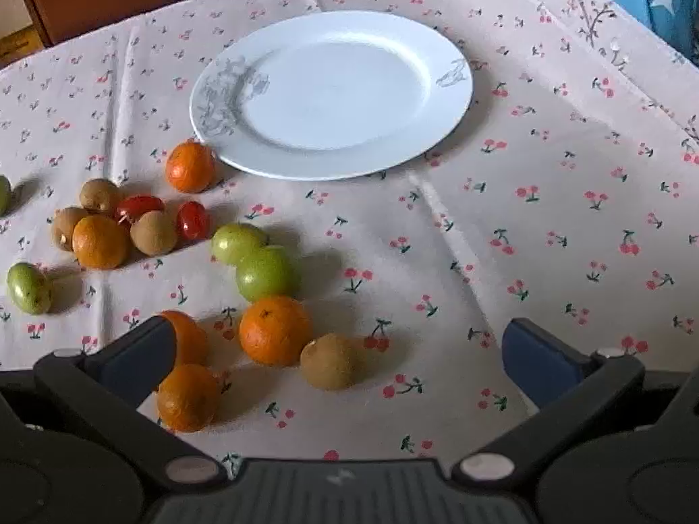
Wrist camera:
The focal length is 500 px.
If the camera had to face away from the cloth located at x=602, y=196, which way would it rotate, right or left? left
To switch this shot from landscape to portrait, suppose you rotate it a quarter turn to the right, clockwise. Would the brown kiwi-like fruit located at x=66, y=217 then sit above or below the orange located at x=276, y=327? above
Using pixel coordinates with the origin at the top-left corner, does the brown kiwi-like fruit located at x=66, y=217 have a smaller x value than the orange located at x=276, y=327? yes
